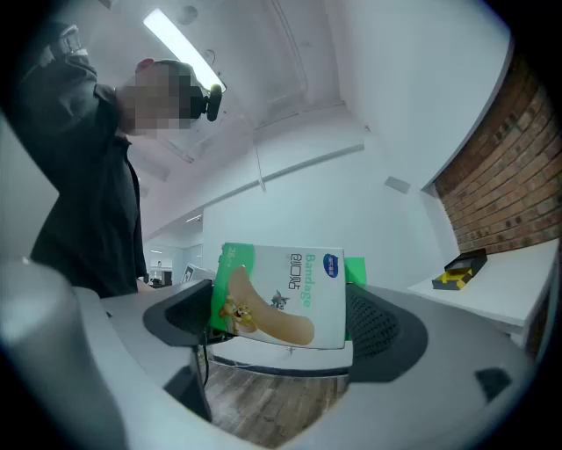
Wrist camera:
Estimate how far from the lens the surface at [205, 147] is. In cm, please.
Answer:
It's roughly 232.4 centimetres from the lens.
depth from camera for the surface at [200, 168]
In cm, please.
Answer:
About 222.5 centimetres from the camera.
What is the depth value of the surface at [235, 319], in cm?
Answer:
Approximately 7.1 centimetres.
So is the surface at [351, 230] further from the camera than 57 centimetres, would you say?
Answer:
yes
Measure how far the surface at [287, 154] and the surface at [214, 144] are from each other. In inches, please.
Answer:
Looks like 66.7 inches.
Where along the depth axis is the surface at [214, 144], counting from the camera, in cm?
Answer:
Depth: 228.1 centimetres.
